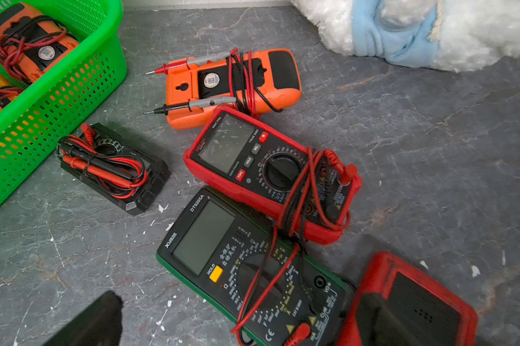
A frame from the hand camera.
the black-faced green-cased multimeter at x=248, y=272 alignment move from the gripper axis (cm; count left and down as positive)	-0.2, 9.4
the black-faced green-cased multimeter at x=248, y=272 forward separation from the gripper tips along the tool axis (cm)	9.4
